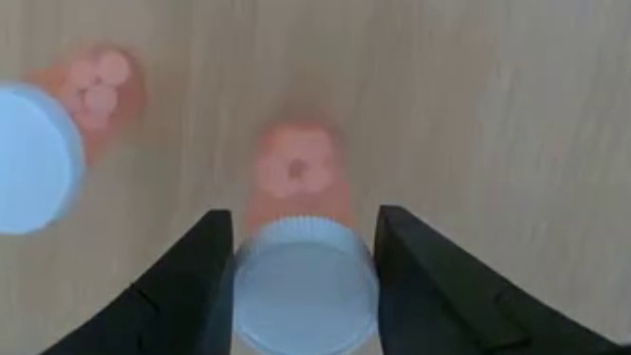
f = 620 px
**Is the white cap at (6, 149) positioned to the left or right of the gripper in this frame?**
That's left.

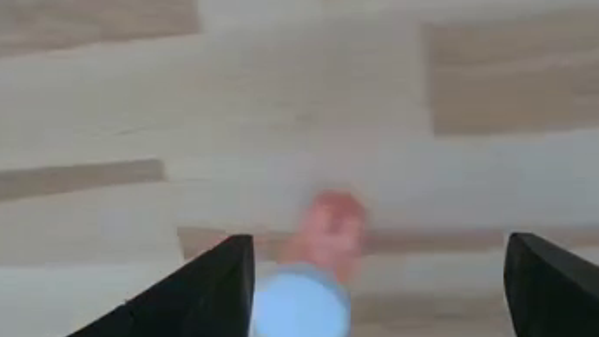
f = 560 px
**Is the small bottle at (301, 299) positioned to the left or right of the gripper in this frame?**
That's left.

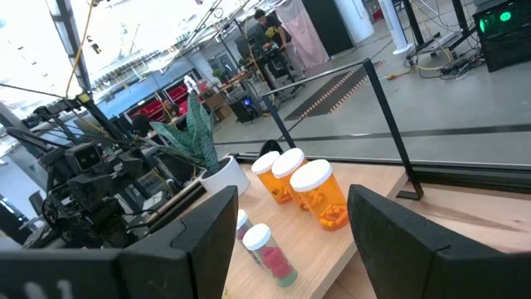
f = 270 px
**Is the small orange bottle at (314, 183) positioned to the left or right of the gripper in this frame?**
That's right.

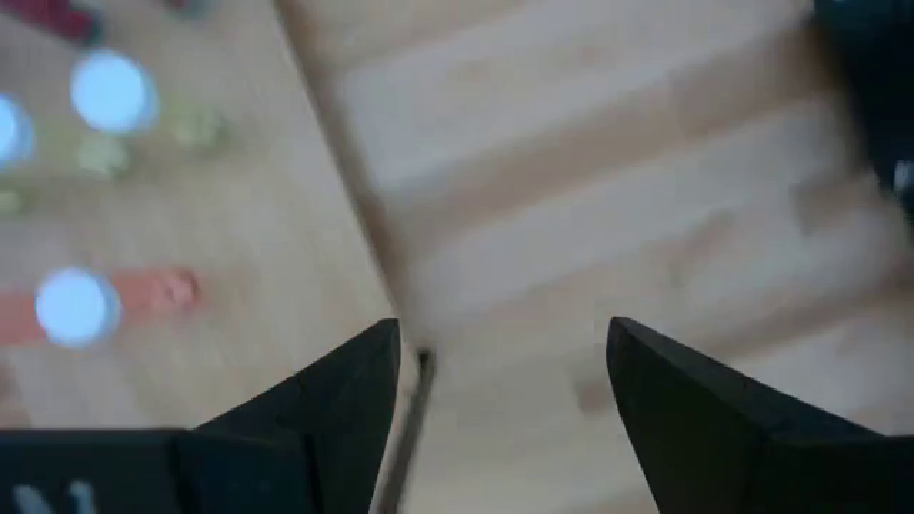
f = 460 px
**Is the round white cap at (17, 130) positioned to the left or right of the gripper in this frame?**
That's left.

